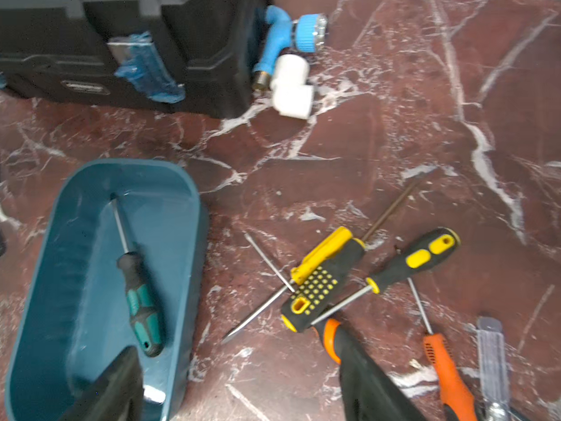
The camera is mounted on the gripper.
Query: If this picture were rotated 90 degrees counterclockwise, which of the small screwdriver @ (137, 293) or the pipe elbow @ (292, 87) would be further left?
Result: the pipe elbow
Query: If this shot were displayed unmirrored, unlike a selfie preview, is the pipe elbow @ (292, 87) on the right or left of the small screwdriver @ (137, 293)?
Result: right
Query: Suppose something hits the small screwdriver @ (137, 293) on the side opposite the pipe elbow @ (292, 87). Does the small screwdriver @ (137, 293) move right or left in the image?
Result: right
